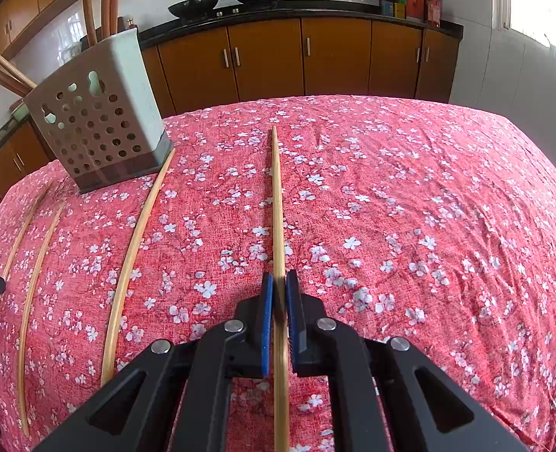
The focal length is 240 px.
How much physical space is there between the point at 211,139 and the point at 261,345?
230 millimetres

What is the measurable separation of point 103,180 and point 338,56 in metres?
1.36

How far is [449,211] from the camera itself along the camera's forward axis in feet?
0.51

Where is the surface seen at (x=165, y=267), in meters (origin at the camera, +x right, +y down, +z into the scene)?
(-0.075, 0.028, 0.144)

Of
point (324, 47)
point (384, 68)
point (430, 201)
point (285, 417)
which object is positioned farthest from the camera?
point (384, 68)

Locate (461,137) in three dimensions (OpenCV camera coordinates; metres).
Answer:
(0.248, -0.119, 0.233)

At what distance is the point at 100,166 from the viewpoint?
0.20m

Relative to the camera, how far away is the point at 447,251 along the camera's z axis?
13.3 cm

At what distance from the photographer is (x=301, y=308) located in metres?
0.08

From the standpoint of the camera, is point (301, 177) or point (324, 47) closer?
point (301, 177)

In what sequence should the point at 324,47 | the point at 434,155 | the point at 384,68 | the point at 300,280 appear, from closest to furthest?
the point at 300,280 → the point at 434,155 → the point at 324,47 → the point at 384,68

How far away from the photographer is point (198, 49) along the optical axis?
0.94 metres

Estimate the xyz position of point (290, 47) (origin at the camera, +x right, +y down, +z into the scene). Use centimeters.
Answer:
(6.4, -94.9, 100.6)

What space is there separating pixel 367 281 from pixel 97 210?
0.25 meters

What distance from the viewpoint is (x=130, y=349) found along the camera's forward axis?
10.9cm

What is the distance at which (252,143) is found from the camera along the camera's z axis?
22.9 centimetres

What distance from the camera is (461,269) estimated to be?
0.404 ft

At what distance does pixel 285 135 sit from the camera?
23.5 centimetres

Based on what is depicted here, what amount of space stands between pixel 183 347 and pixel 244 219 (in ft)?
0.35

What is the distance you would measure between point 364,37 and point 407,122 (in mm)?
1220

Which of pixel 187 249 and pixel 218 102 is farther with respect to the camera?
pixel 218 102

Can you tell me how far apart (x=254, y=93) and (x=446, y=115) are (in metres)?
1.16

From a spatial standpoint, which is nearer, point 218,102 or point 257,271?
point 257,271
